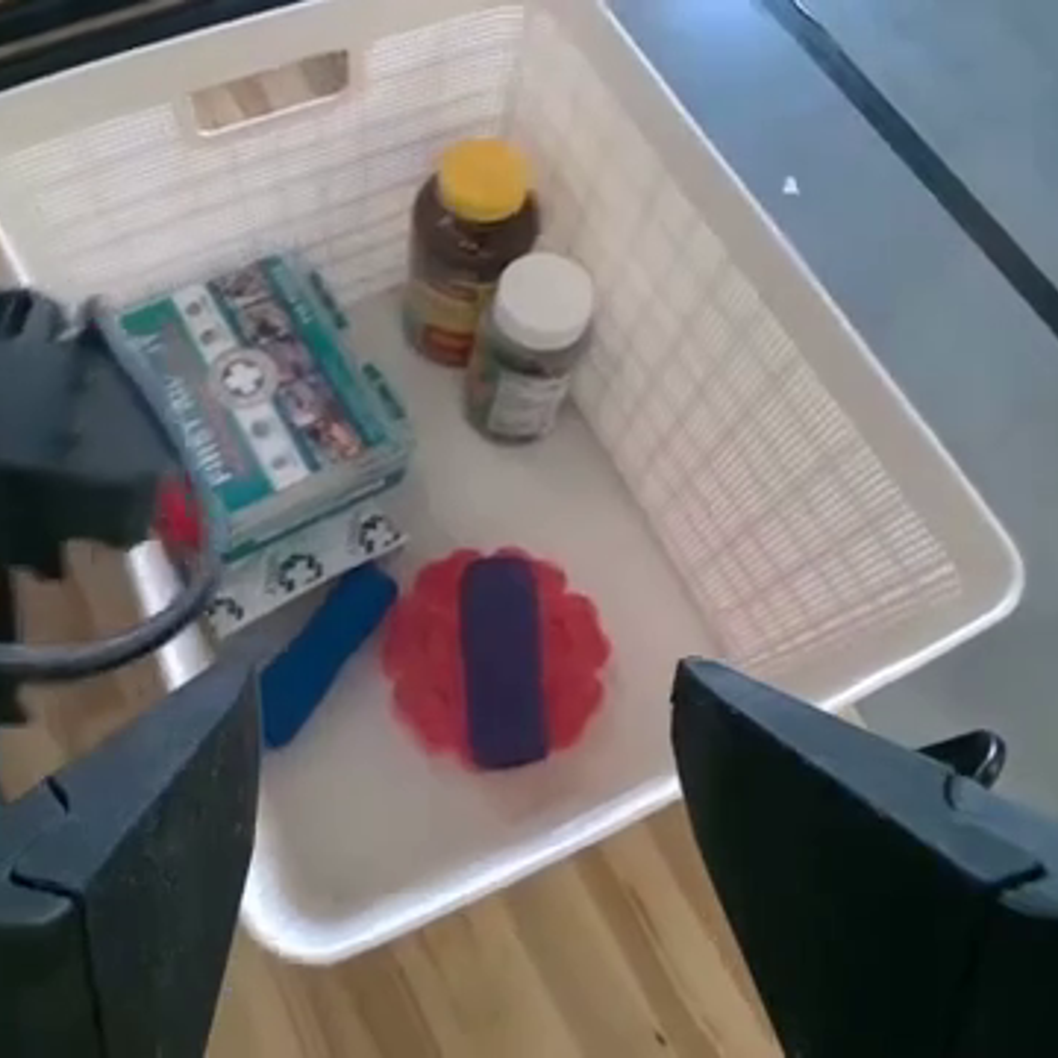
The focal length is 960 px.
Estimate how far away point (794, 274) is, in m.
0.392
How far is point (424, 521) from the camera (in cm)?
56.6
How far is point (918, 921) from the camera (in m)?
0.065
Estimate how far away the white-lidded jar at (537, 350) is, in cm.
51.5
